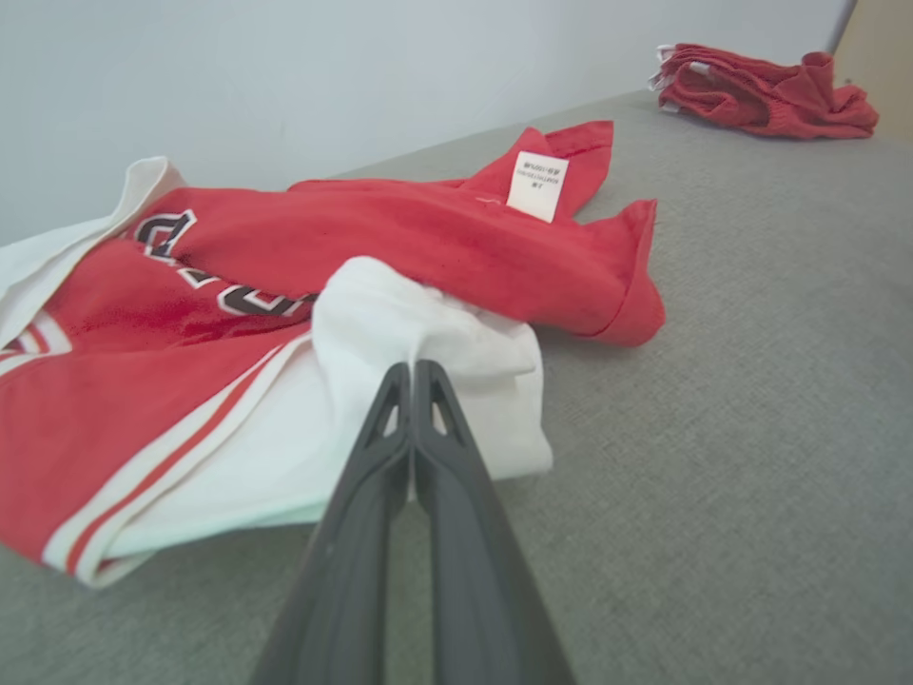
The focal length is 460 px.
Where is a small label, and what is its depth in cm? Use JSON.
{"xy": [540, 172], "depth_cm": 23.4}
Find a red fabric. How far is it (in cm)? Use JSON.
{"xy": [764, 98], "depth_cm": 36.1}
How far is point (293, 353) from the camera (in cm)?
15.6
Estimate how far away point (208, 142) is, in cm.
44.9
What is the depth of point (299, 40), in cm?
44.1
